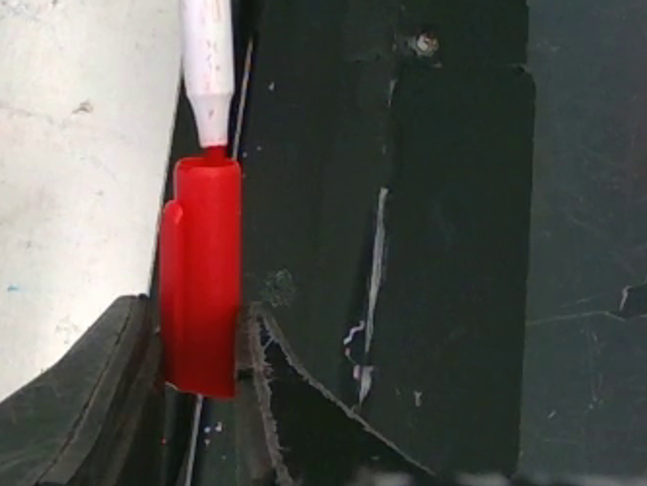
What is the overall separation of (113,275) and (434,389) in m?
0.138

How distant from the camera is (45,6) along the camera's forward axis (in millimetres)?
331

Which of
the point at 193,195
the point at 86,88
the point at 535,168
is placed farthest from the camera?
the point at 535,168

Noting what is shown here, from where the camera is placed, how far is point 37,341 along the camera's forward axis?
1.003 feet

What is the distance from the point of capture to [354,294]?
0.350m

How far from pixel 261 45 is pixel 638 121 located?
18.4 cm

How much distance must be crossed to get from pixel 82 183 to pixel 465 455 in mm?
189

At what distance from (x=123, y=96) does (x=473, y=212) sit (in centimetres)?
15.8

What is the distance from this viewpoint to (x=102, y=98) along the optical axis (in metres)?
0.332

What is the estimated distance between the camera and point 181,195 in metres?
0.134

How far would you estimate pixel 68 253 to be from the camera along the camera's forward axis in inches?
12.42

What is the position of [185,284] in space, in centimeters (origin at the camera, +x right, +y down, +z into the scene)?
(-2.3, 0.7, 13.6)

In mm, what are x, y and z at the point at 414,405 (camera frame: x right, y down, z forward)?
(36, 65, 349)

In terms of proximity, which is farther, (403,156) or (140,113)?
(403,156)

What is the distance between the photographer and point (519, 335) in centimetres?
37.1

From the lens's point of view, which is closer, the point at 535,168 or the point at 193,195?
the point at 193,195

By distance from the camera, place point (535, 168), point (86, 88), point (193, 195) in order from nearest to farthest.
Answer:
point (193, 195)
point (86, 88)
point (535, 168)

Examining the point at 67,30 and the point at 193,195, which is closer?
the point at 193,195

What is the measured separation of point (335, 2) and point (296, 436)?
12.40 inches

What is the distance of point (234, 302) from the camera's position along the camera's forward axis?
0.138m

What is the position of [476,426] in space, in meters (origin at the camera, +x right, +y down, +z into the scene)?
(0.062, 0.075, 0.356)

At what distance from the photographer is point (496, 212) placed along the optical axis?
0.379 m

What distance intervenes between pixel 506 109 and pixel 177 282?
0.928 feet
